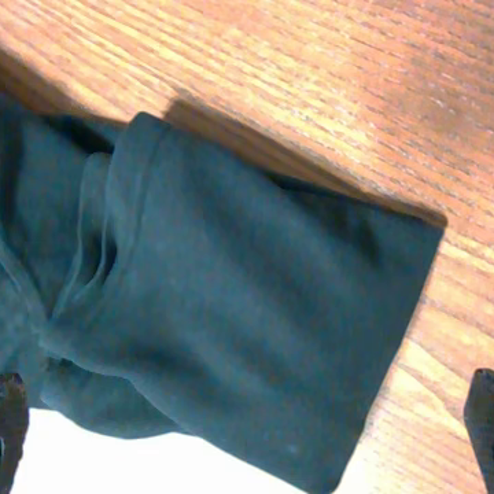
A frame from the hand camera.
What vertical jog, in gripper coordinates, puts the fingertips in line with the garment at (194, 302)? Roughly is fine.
0.06m down

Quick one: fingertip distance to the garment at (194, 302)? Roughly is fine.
0.15m

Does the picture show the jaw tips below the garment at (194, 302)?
yes

